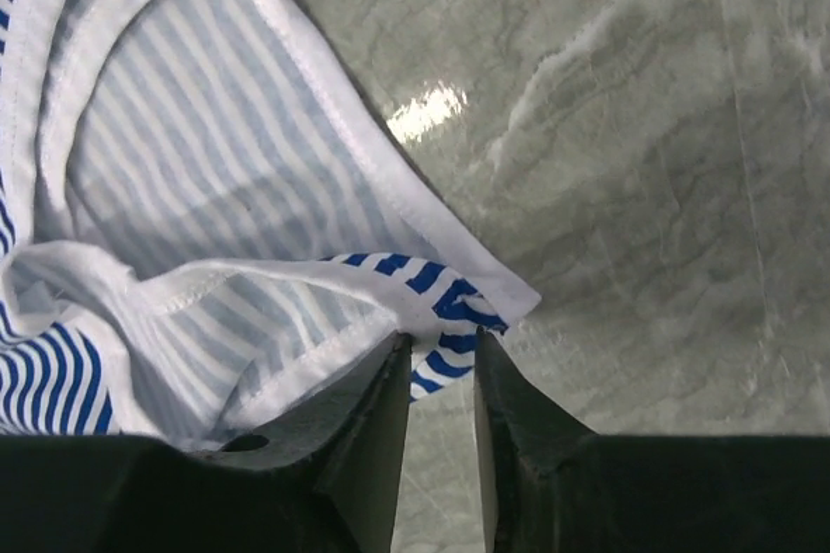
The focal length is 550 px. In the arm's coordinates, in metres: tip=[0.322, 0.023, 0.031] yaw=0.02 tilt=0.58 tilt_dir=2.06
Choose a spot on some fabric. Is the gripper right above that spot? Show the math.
Fabric: pixel (219, 235)
Going straight down, the gripper lands at: (448, 333)
Error right in the image ≈ -0.083 m
Error up in the image ≈ 0.019 m
Image right, in the arm's axes = (cos(yaw), sin(yaw)) = (cos(0.02), sin(0.02)) = (1.000, 0.020)
Image up, in the arm's axes = (-sin(yaw), cos(yaw)) = (-0.020, 1.000)
Move = error right × image right + error up × image up = -0.083 × (1.000, 0.020) + 0.019 × (-0.020, 1.000) = (-0.083, 0.017) m
New position = tip + move = (0.322, 0.023) + (-0.083, 0.017) = (0.239, 0.040) m
Distance to move = √((-0.083)² + 0.017²) = 0.085 m
Lined up (within 0.02 m)? 0.085 ≥ 0.02, so no
